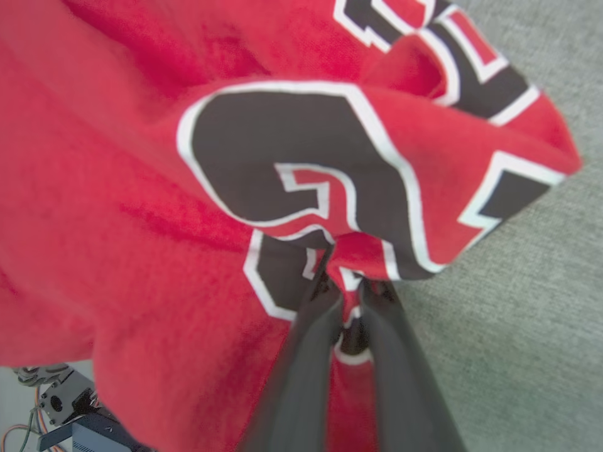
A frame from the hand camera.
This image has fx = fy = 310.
Estimate the distance that separates the spot at pixel (566, 49) and the spot at pixel (584, 353).
[1] 3in
[2] 7in
[1] 3in
Calculate the distance from the spot at pixel (558, 40) to the spot at pixel (468, 301).
[1] 3in
[2] 6in
[1] 3in
Find the depth of the spot at pixel (511, 243).
[1] 28in
[2] 3in
[3] 14in
[4] 7in
[2] 3in
What's the camera's distance to the spot at pixel (574, 244)?
[1] 2in
[2] 3in
[2] 3in
Could you estimate how far the spot at pixel (524, 248) is from the camera?
[1] 1in
[2] 3in
[2] 3in
What's the depth to the spot at pixel (584, 353)?
[1] 3in
[2] 2in
[3] 5in
[1] 3in
